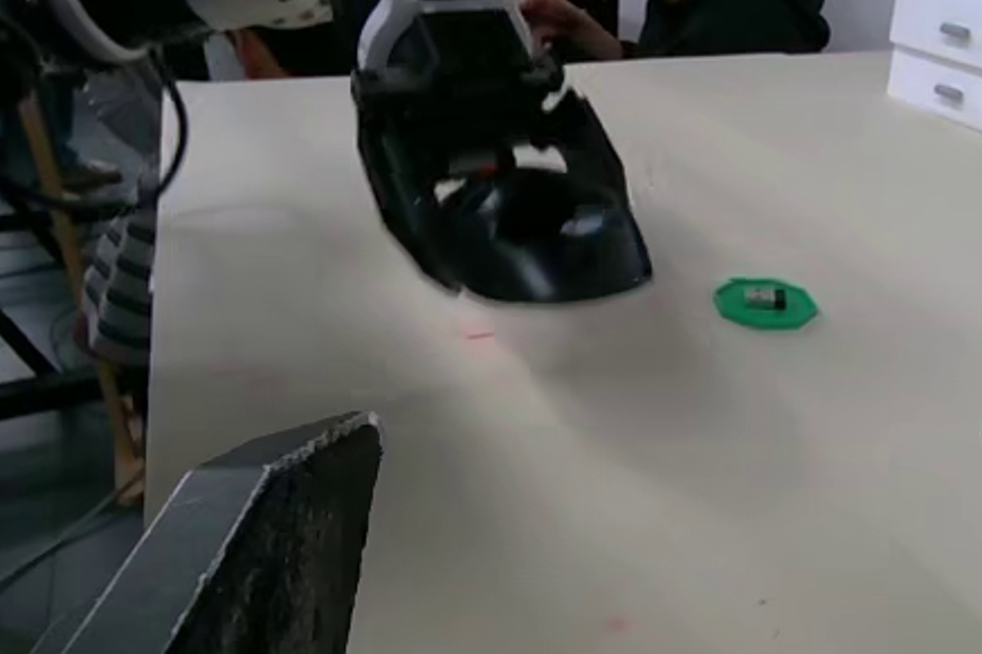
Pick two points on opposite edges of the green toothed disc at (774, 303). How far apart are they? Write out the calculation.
Physical span ≈ 5.0 cm
Edges: (715, 303), (816, 303)
Span in pixels = 816 − 715 = 101 px
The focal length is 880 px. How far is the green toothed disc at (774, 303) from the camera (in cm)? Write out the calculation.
Depth = focal length × physical span / span in pixels = 880 × 5.0 / 101 = 43.6 cm
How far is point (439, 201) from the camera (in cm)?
29.7
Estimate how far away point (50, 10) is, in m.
0.344
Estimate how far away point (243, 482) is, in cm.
7.1
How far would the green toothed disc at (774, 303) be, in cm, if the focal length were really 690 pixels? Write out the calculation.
Depth = focal length × physical span / span in pixels = 690 × 5.0 / 101 = 34.2 cm
